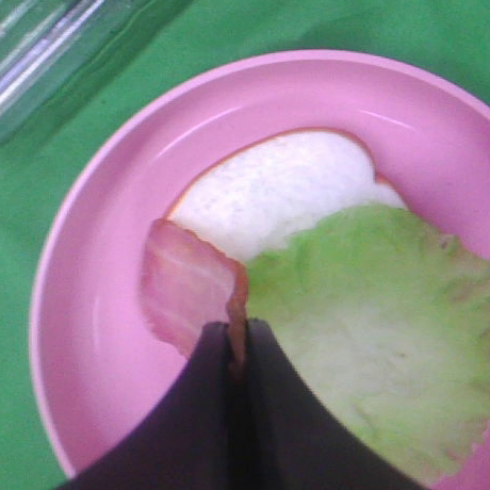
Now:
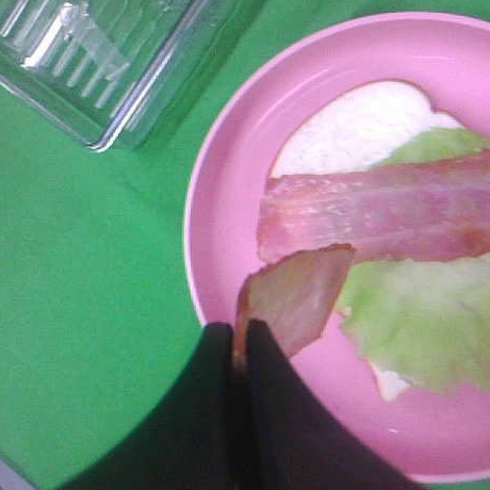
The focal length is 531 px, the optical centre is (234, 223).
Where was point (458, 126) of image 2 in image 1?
[400, 203]
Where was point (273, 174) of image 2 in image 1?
[169, 220]
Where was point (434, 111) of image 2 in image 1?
[376, 179]
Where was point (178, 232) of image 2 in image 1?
[37, 266]
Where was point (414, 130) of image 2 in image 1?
[349, 199]
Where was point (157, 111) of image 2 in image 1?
[32, 103]
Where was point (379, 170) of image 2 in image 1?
[301, 244]
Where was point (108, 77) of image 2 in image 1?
out of view
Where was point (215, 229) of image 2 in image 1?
[84, 276]
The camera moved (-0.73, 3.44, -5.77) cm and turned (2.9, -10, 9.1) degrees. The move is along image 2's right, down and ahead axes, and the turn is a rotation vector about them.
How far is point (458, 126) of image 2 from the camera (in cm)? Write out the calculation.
Same point in image 1: (400, 203)
Lens distortion: small
Corrected for the turn = (400, 203) rotated by (-2.9, 10, -9.1) degrees = (504, 194)
Parallax in y = 194 − 126 = 68 px
Pixels from centre = 194 − 223 = -29 px
Depth = (focal length × move down − pixels from centre × move ahead) / parallax = (531 × 3.44 − (-29) × (-5.77)) / 68 = (1826.64 − 167.33) / 68 = 1659.31 / 68 = 24.4 cm
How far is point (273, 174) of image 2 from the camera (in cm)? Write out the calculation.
Same point in image 1: (169, 220)
Lens distortion: small
Corrected for the turn = (169, 220) rotated by (-2.9, 10, -9.1) degrees = (264, 250)
Parallax in y = 250 − 174 = 76 px
Pixels from centre = 250 − 223 = 27 px
Depth = (focal length × move down − pixels from centre × move ahead) / parallax = (531 × 3.44 − 27 × (-5.77)) / 76 = (1826.64 − (-155.79)) / 76 = 1982.43 / 76 = 26.1 cm
